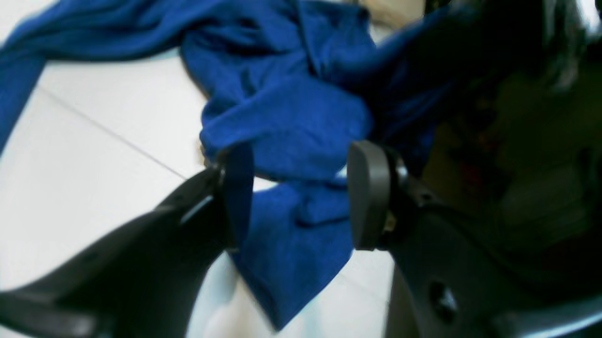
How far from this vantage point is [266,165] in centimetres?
23.3

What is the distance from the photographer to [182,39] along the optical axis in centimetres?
26.0

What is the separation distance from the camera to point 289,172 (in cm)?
23.9
